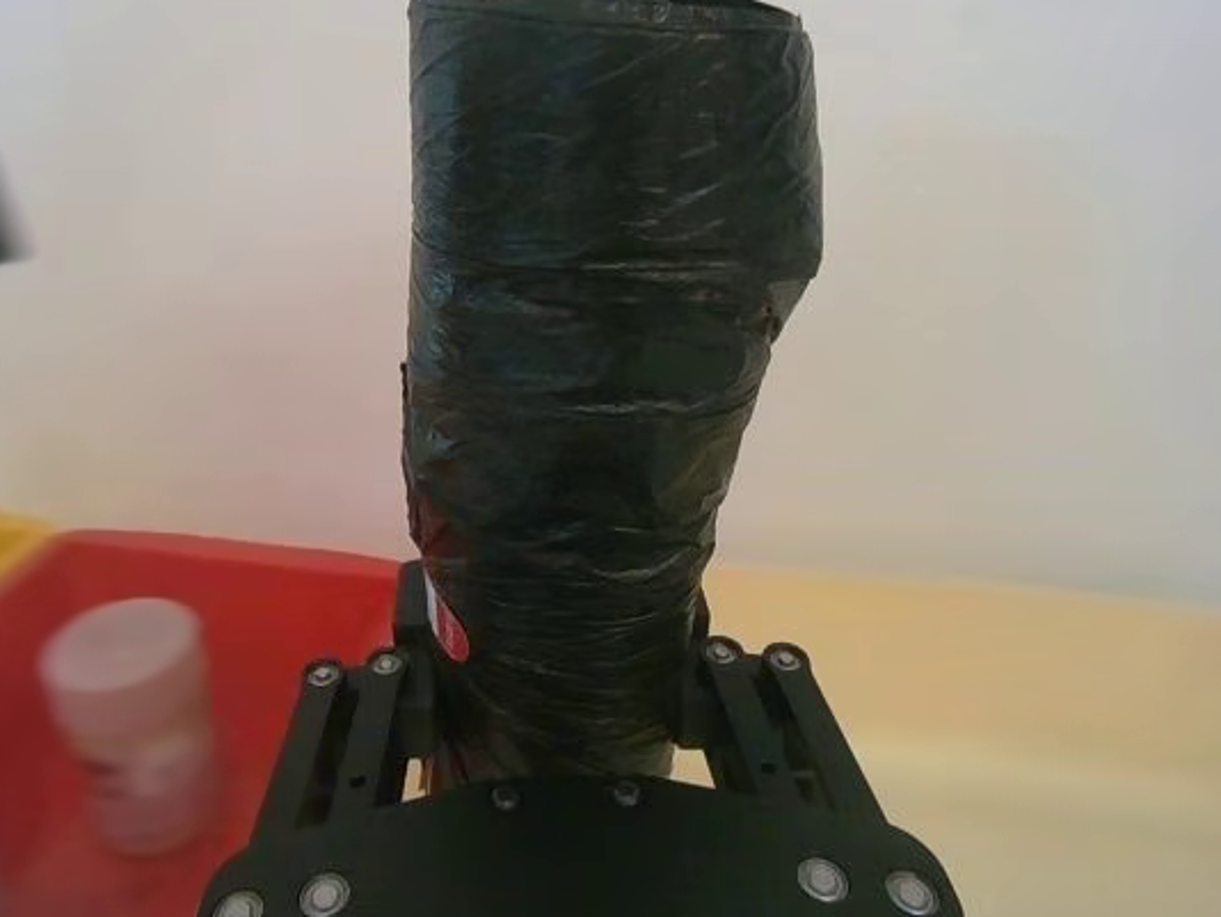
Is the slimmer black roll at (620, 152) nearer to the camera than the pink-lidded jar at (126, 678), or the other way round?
the slimmer black roll
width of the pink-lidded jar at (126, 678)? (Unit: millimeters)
49 mm
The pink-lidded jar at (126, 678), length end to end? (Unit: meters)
0.09 m
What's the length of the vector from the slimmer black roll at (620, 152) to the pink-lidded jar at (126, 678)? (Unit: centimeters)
28 cm
